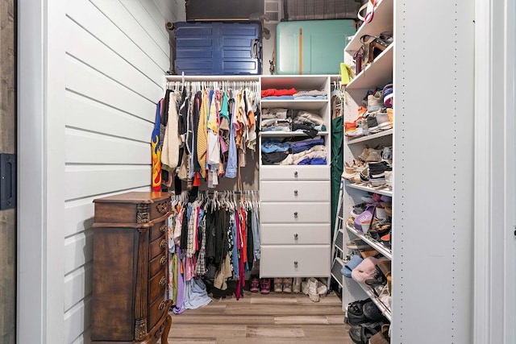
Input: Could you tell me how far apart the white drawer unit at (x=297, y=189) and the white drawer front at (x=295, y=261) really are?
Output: around 2.0 feet
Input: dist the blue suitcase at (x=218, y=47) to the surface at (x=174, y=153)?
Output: around 3.4 feet
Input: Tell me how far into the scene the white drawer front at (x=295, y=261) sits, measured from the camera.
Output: around 8.2 feet
